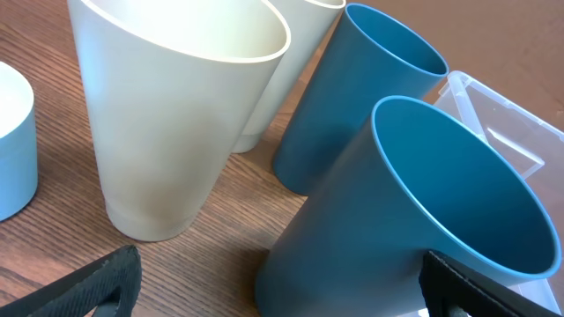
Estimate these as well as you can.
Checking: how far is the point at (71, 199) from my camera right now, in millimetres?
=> The point at (71, 199) sits 207 millimetres from the camera.
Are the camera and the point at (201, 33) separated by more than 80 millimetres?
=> yes
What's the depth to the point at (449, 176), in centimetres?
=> In this image, the depth of the point at (449, 176) is roughly 15.8 centimetres.
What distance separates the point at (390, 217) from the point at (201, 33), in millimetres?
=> The distance of the point at (390, 217) from the point at (201, 33) is about 145 millimetres.
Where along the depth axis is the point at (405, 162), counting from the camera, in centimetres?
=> The point at (405, 162) is at a depth of 16.6 centimetres.
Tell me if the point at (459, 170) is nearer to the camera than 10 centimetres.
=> no
